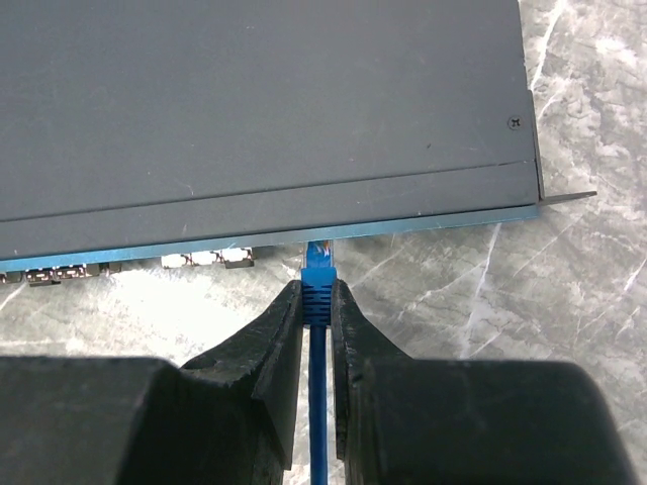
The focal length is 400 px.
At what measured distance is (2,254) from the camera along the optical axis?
15.7 cm

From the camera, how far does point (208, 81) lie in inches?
5.96

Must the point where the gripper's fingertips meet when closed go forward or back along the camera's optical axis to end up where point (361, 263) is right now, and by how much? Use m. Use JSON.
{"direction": "forward", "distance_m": 0.042}

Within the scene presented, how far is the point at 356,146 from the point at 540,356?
13.0cm

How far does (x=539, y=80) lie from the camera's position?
18.5 cm

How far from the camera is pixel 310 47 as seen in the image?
15.2 cm

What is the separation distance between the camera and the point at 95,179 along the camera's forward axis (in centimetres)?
15.3

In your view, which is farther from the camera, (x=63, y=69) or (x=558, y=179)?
(x=558, y=179)

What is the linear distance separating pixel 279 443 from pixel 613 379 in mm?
174

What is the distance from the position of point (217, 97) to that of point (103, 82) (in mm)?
46

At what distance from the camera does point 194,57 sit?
15.0 centimetres

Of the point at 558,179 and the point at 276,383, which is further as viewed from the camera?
the point at 558,179

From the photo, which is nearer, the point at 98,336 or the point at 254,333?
the point at 254,333

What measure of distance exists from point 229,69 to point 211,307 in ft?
0.365

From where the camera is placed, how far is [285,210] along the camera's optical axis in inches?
6.11

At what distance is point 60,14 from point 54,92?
1.30 inches

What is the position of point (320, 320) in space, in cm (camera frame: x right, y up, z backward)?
(-0.4, -2.8, -13.9)

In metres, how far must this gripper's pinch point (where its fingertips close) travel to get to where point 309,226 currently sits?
0.025

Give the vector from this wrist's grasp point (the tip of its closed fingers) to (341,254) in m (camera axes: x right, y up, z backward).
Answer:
(0.010, 0.012, -0.043)

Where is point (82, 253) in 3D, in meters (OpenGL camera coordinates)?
(-0.098, -0.005, -0.155)

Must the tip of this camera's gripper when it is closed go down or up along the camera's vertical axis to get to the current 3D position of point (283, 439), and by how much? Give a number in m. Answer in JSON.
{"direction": "down", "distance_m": 0.025}

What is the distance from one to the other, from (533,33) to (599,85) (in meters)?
0.039

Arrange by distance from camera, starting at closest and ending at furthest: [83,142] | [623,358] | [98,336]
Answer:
[83,142] < [623,358] < [98,336]

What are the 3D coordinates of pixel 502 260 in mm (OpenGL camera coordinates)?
(81, -9, -186)

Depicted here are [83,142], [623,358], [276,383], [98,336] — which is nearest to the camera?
[276,383]

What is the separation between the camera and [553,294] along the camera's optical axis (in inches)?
7.24

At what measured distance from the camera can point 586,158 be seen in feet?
0.600
